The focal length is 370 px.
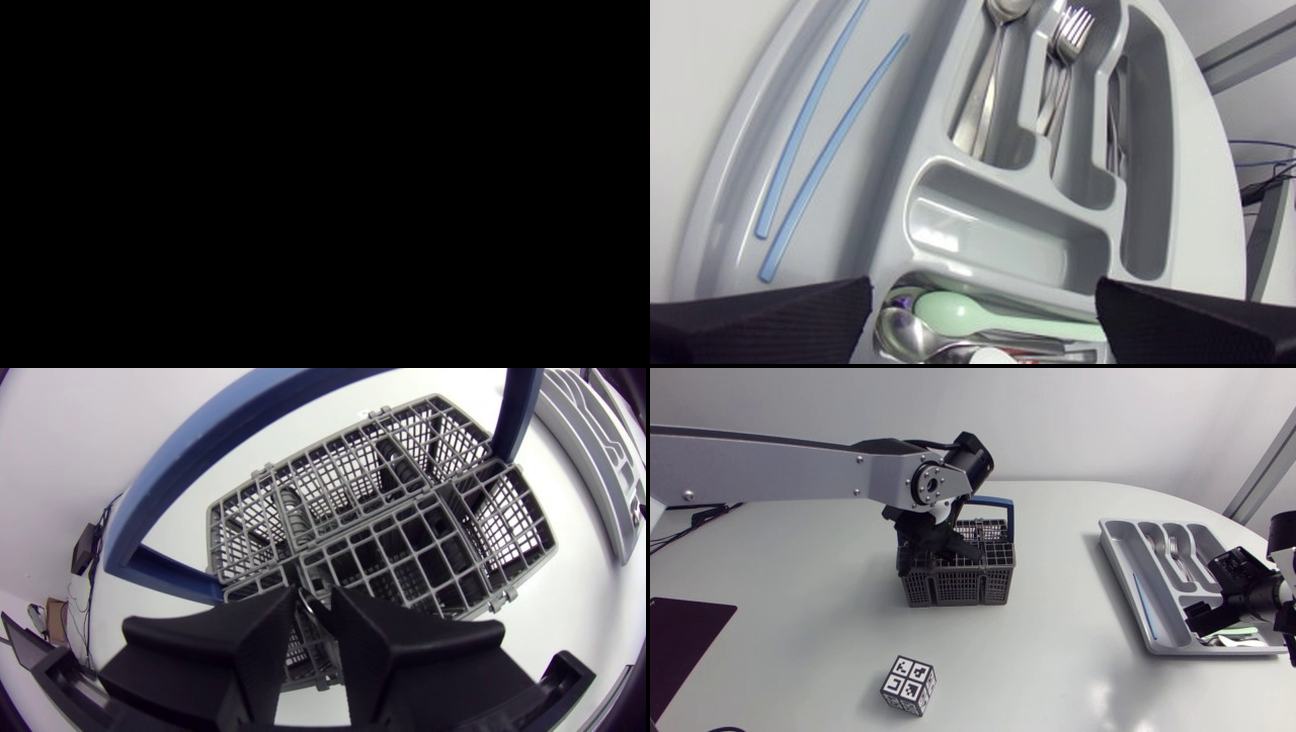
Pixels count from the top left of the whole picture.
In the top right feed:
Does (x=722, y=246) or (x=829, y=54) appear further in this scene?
(x=829, y=54)

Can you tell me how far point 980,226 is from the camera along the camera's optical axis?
0.686 feet

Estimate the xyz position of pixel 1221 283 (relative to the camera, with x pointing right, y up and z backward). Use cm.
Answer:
(29.3, -11.8, -34.6)

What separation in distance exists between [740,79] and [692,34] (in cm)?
5.4

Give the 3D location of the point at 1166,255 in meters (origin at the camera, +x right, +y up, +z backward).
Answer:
(0.141, -0.053, -0.235)

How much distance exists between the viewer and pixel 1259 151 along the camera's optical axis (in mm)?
881

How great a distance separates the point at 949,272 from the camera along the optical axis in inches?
6.38

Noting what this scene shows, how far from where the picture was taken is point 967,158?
0.18m

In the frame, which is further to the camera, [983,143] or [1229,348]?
[983,143]

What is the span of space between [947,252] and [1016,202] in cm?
4.6

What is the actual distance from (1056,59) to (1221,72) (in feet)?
1.23

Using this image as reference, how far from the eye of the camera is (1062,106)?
0.885 ft

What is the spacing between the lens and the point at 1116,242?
8.35 inches

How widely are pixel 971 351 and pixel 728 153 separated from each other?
5.99 inches

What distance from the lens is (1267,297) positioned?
1.403ft

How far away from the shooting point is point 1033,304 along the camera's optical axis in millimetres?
193

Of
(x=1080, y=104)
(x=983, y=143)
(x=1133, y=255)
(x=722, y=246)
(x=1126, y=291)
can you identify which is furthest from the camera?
(x=1080, y=104)

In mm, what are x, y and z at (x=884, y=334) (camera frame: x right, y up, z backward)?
(-40, -68, -151)

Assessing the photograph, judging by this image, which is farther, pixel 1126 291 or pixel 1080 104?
pixel 1080 104

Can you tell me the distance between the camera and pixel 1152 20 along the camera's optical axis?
0.31 metres

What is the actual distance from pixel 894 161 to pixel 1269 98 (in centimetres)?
102.5

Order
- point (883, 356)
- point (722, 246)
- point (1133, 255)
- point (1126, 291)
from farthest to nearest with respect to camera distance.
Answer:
1. point (1133, 255)
2. point (883, 356)
3. point (722, 246)
4. point (1126, 291)

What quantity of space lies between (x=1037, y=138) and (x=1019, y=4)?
145mm
